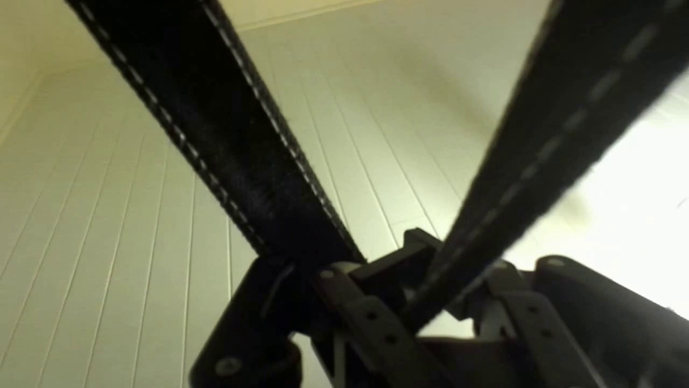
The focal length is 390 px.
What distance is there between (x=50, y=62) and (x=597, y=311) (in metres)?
1.950

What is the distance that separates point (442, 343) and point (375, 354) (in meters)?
0.020

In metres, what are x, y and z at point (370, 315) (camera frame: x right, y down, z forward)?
(0.006, 0.029, 0.095)

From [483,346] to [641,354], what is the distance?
0.171ft

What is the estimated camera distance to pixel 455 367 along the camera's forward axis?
86mm

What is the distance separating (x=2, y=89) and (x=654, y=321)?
5.823ft

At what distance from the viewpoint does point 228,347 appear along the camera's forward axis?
0.090 m

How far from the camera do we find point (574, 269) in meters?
0.122

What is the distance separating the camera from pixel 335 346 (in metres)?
0.109

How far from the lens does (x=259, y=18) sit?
64.71 inches

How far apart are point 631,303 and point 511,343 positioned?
0.140 feet

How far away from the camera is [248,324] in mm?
98

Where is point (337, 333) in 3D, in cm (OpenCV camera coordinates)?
(-0.3, 3.6, 10.3)

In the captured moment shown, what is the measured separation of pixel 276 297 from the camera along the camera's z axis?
11.1cm

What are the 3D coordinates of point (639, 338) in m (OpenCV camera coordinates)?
(0.080, 0.039, 0.108)

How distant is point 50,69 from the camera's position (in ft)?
5.055

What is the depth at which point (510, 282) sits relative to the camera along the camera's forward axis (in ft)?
0.436
